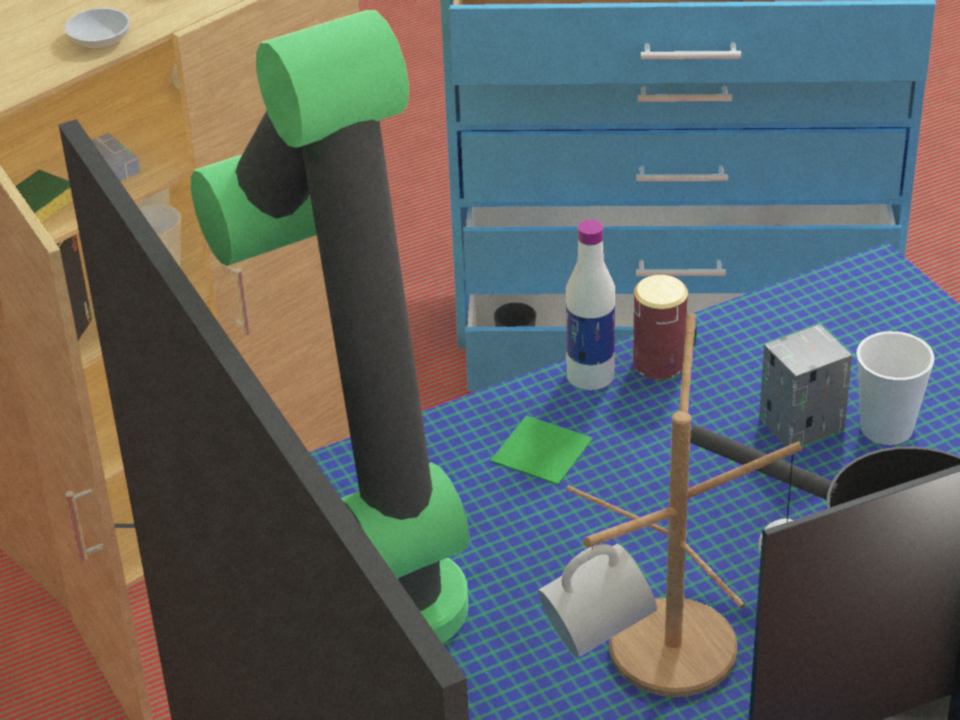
Operator: Relative to the cup located at (892, 384), how far back does the surface at (127, 661) sit?
[1] 58 cm
[2] 122 cm
Robot: [1]
Operator: i need the depth for the surface at (505, 53)
[1] 3362 cm
[2] 718 cm
[3] 1554 cm
[4] 332 cm
Robot: [4]
Operator: Camera distance of the mug located at (597, 598)?
[1] 208 cm
[2] 145 cm
Robot: [1]
Operator: how far away is the bottle located at (590, 313) from the camera in this shot
[1] 257 cm
[2] 466 cm
Robot: [1]
Operator: Which has more distance from the camera: the can located at (659, 327) or the surface at (593, 594)?
[1] the can located at (659, 327)
[2] the surface at (593, 594)
Robot: [1]
Operator: Checking: how far is the cup located at (892, 384) from the mug located at (597, 598)?
[1] 30 cm
[2] 110 cm
[3] 58 cm
Robot: [3]
Operator: What's the depth to the surface at (559, 350)?
[1] 369 cm
[2] 532 cm
Robot: [1]
